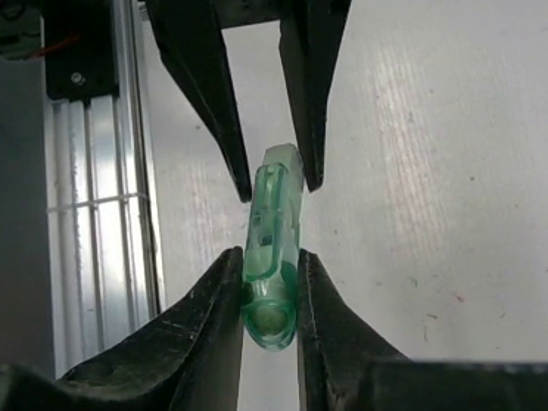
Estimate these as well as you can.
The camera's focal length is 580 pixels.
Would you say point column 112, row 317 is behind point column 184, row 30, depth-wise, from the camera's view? Yes.
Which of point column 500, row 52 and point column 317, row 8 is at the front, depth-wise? Point column 317, row 8.
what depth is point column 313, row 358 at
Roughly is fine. ~8 centimetres.
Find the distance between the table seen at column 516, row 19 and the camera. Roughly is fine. ~52 centimetres.
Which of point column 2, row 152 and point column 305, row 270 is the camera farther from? Point column 2, row 152.
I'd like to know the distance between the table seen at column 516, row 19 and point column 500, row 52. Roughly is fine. ~4 centimetres.
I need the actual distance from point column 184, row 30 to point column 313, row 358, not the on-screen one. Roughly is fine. ~14 centimetres.
